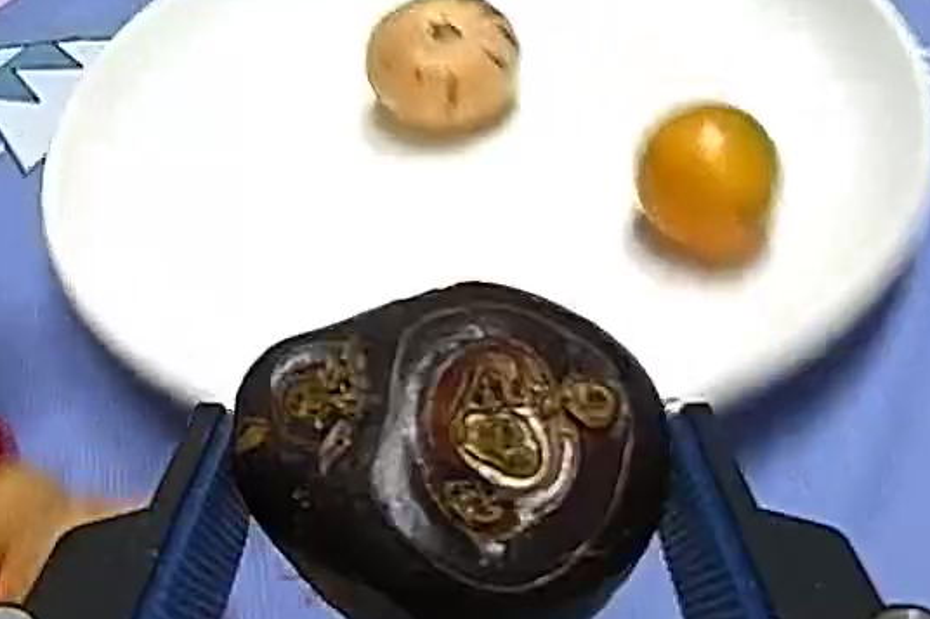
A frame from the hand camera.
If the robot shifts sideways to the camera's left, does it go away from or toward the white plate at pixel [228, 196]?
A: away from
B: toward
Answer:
B
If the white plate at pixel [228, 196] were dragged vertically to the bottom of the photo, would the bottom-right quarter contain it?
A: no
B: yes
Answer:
A
